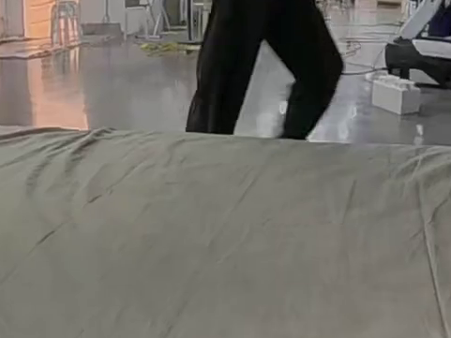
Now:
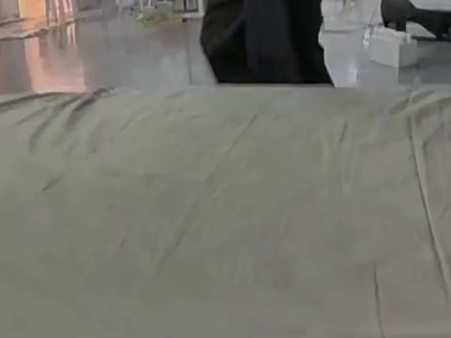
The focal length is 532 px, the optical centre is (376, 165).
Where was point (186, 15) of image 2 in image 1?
[189, 47]
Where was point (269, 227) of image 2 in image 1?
[275, 303]
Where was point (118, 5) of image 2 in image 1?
[123, 32]
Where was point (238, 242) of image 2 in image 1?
[243, 319]
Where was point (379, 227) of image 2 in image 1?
[388, 309]
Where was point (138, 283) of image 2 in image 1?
out of view
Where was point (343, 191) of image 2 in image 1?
[351, 265]
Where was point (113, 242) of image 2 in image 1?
[113, 309]
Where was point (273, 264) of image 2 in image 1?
out of view
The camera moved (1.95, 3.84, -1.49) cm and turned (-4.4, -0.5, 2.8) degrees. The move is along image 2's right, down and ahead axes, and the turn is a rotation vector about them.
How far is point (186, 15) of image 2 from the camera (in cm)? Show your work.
Match in image 1: (189, 47)
Lens distortion: too large to triangulate
Depth by eye ~ 541.1 cm
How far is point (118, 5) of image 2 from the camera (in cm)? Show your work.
Match in image 1: (123, 32)
Lens distortion: too large to triangulate
Depth by eye ~ 627.2 cm
